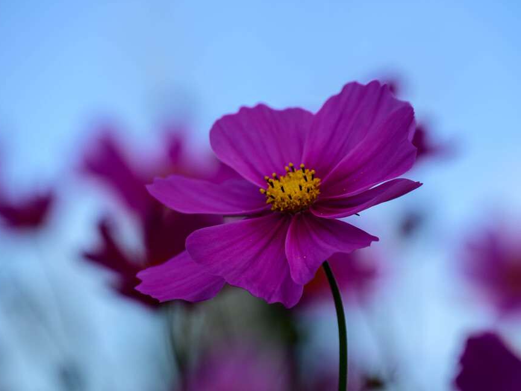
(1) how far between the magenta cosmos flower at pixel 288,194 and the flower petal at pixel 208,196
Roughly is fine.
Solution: around 2 cm
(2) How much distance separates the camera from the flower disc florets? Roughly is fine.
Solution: around 20 cm
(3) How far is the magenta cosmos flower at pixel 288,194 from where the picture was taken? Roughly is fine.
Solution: around 20 cm
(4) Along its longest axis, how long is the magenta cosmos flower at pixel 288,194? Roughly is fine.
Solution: around 8 cm
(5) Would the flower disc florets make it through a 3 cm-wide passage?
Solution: yes
